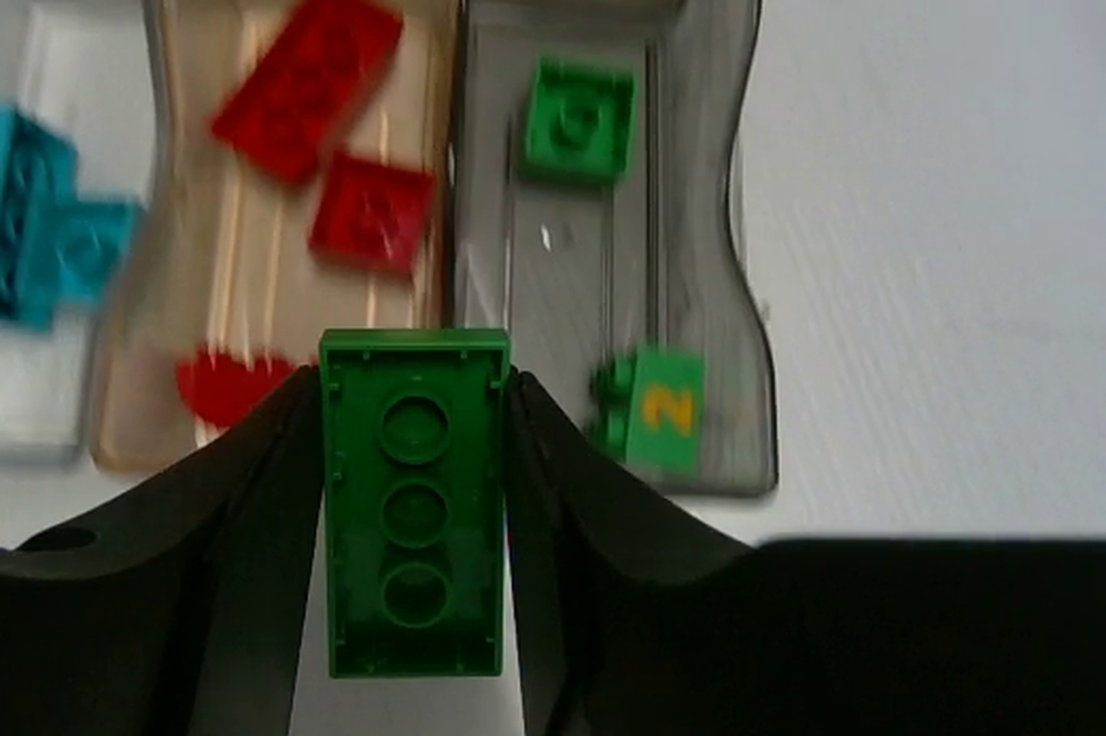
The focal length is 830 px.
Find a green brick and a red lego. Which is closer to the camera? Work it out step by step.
Green brick: at (412, 397), depth ≈ 13.7 cm
Red lego: at (332, 51), depth ≈ 25.6 cm
Comparison: 13.7 < 25.6
Closer: green brick
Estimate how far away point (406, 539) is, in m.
0.14
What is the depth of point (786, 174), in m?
0.27
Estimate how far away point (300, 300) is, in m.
0.26
